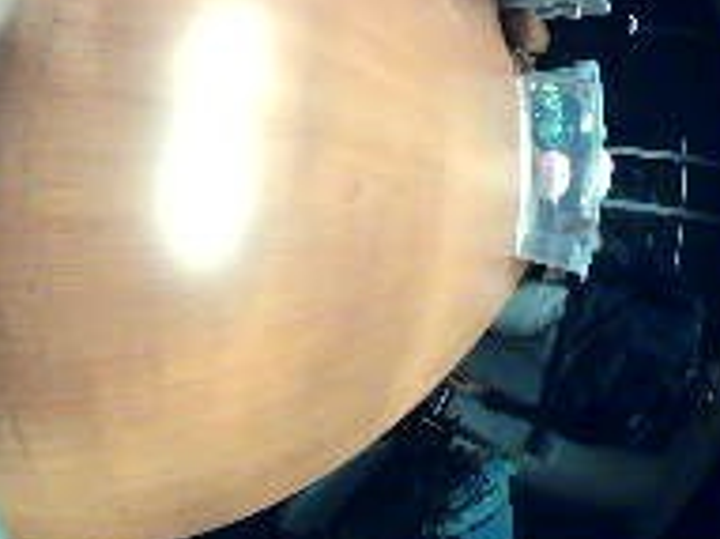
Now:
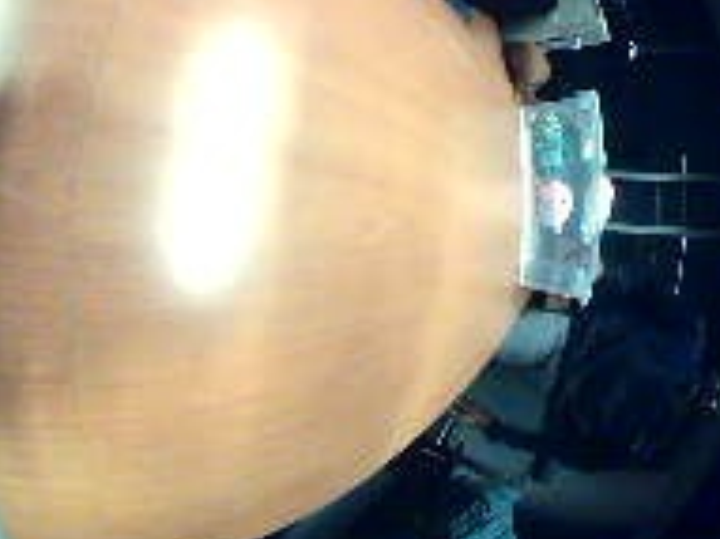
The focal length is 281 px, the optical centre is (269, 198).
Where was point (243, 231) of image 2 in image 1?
[231, 203]
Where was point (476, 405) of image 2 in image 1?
[474, 374]
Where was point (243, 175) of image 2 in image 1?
[229, 145]
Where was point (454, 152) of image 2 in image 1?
[450, 120]
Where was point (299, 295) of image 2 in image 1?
[292, 267]
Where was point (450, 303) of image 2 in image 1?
[447, 273]
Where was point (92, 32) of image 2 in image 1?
[67, 8]
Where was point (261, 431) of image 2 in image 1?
[259, 404]
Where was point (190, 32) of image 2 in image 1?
[168, 0]
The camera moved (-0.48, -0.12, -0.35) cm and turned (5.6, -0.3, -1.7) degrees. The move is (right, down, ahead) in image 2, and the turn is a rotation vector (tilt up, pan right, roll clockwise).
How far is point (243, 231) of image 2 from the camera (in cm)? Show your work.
In image 1: (231, 203)
Lens distortion: small
Without the rotation = (231, 203) rotated by (-5.6, 0.3, 1.7) degrees = (232, 229)
Parallax in x = 232 - 243 = -11 px
Pixels from centre = 232 - 269 = -37 px
Depth = (focal length * move right - pixels from centre * move ahead) / parallax = (281 * (-0.48) - (-37) * (-0.35)) / (-11) = (-134.88 - 12.95) / (-11) = -147.83 / (-11) = 13.4 cm
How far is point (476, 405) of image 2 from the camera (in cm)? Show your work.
In image 1: (474, 374)
Lens distortion: too large to triangulate
Depth by eye: about 72.2 cm
